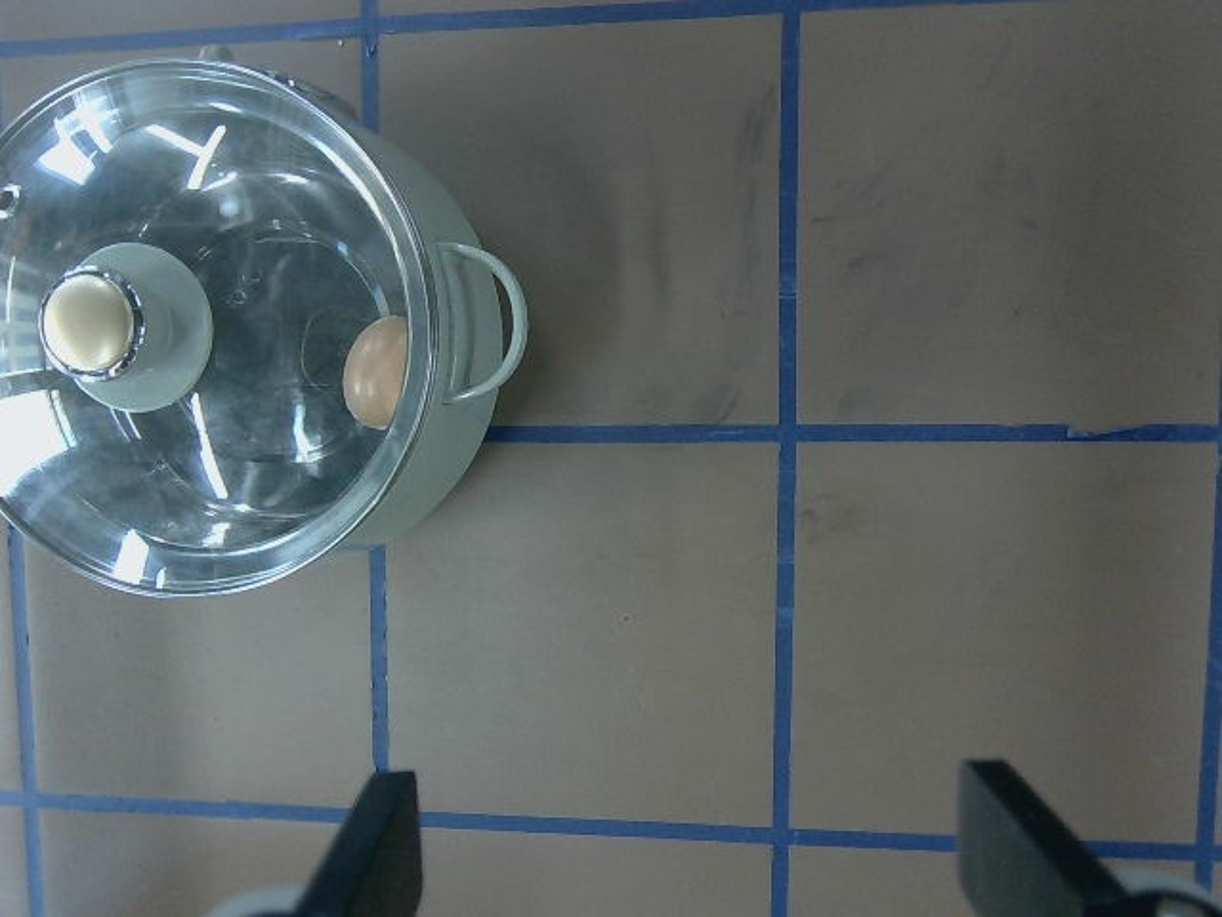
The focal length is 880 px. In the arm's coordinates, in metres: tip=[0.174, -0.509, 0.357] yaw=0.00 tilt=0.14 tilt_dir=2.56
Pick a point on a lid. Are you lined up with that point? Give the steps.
Lid: pixel (205, 239)
Spot straight below the gripper: (708, 546)
Gap right in the picture ≈ -0.268 m
Gap up in the picture ≈ 0.174 m
Picture right, in the arm's axes = (cos(yaw), sin(yaw)) = (cos(0.00), sin(0.00)) = (1.000, 0.000)
Picture up, in the arm's axes = (-sin(yaw), cos(yaw)) = (0.000, 1.000)
Move = gap right * picture right + gap up * picture up = -0.268 * (1.000, 0.000) + 0.174 * (0.000, 1.000) = (-0.268, 0.174) m
Target = tip + move = (0.174, -0.509) + (-0.268, 0.174) = (-0.094, -0.335) m
Distance to move = sqrt((-0.268)^2 + 0.174^2) = 0.320 m
Lined up (within 0.02 m)? 0.320 >= 0.02, so no
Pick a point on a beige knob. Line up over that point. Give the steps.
Beige knob: pixel (86, 314)
Spot straight below the gripper: (708, 546)
Gap right in the picture ≈ -0.234 m
Gap up in the picture ≈ 0.114 m
Picture right, in the arm's axes = (cos(yaw), sin(yaw)) = (cos(0.00), sin(0.00)) = (1.000, 0.000)
Picture up, in the arm's axes = (-sin(yaw), cos(yaw)) = (0.000, 1.000)
Move = gap right * picture right + gap up * picture up = -0.234 * (1.000, 0.000) + 0.114 * (0.000, 1.000) = (-0.234, 0.114) m
Target = tip + move = (0.174, -0.509) + (-0.234, 0.114) = (-0.060, -0.395) m
Distance to move = sqrt((-0.234)^2 + 0.114^2) = 0.260 m
Lined up to begin with (within 0.02 m)? 0.260 >= 0.02, so no
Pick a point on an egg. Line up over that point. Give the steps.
Egg: pixel (375, 367)
Spot straight below the gripper: (708, 546)
Gap right in the picture ≈ -0.165 m
Gap up in the picture ≈ 0.101 m
Picture right, in the arm's axes = (cos(yaw), sin(yaw)) = (cos(0.00), sin(0.00)) = (1.000, 0.000)
Picture up, in the arm's axes = (-sin(yaw), cos(yaw)) = (0.000, 1.000)
Move = gap right * picture right + gap up * picture up = -0.165 * (1.000, 0.000) + 0.101 * (0.000, 1.000) = (-0.165, 0.101) m
Target = tip + move = (0.174, -0.509) + (-0.165, 0.101) = (0.009, -0.408) m
Distance to move = sqrt((-0.165)^2 + 0.101^2) = 0.193 m
Lined up to begin with (within 0.02 m)? 0.193 >= 0.02, so no
